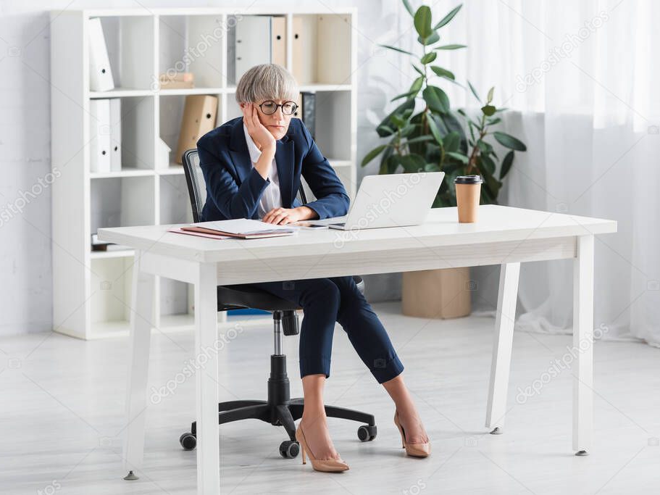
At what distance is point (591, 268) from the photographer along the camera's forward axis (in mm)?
4994

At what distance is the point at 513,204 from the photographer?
8464 mm

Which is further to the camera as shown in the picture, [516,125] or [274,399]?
[516,125]

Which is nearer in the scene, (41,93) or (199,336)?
(199,336)

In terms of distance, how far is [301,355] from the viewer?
481 centimetres

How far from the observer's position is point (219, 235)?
4.37 m

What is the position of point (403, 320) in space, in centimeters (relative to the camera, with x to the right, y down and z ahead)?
(35, 35, 837)

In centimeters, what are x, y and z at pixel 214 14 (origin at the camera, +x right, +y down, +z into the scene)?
(-52, -104, 785)

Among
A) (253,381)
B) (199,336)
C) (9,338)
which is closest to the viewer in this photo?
(199,336)

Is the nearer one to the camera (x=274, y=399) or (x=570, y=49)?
(x=274, y=399)

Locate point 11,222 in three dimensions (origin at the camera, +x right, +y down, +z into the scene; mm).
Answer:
(-1394, -108, 7707)

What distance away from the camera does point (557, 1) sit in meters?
7.80

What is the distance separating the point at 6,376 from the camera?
6.55 m

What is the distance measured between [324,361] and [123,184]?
354cm

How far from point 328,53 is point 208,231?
4.19 m

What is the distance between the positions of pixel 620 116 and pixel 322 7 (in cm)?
158

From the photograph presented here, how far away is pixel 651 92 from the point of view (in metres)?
7.30

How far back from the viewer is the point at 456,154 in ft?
26.9

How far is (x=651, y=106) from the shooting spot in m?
7.32

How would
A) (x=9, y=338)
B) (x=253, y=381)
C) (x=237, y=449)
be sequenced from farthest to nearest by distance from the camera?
(x=9, y=338)
(x=253, y=381)
(x=237, y=449)

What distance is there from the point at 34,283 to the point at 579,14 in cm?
268

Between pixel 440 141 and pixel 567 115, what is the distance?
0.66 metres

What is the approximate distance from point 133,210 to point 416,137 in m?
1.46
